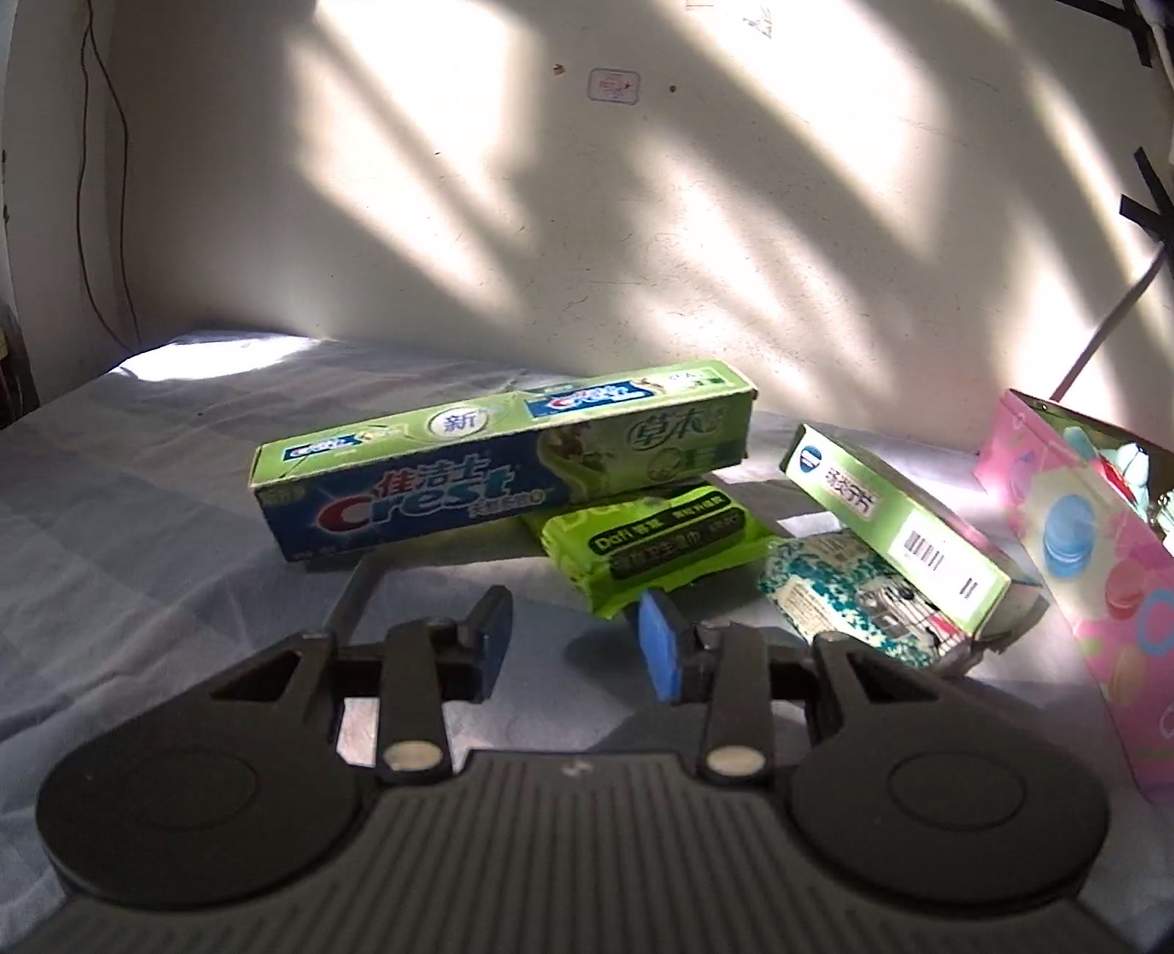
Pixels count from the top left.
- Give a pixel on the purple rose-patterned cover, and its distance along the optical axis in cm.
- Not in the image
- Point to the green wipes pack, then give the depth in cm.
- (654,547), 19.8 cm
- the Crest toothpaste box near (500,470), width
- 4.9 cm
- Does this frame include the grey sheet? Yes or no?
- Yes
